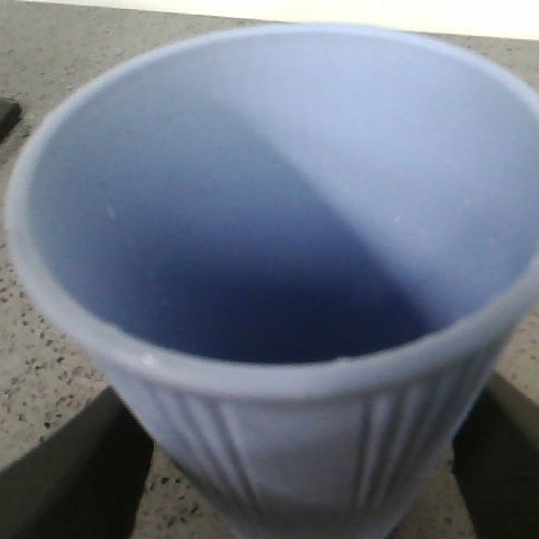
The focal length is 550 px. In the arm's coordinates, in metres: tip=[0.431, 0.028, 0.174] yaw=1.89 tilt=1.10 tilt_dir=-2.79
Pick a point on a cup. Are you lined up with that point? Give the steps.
Cup: pixel (294, 229)
Spot straight below the gripper: (324, 493)
Gap right in the image ≈ -0.002 m
Gap up in the image ≈ 0.041 m
Image right, in the arm's axes = (cos(yaw), sin(yaw)) = (cos(1.89), sin(1.89)) = (-0.314, 0.949)
Image up, in the arm's axes = (-sin(yaw), cos(yaw)) = (-0.949, -0.314)
Move = gap right × image right + gap up × image up = -0.002 × (-0.314, 0.949) + 0.041 × (-0.949, -0.314) = (-0.038, -0.015) m
New position = tip + move = (0.431, 0.028) + (-0.038, -0.015) = (0.393, 0.013) m
Length of the move = √((-0.038)² + (-0.015)²) = 0.041 m
Lined up (within 0.02 m)? 0.041 ≥ 0.02, so no
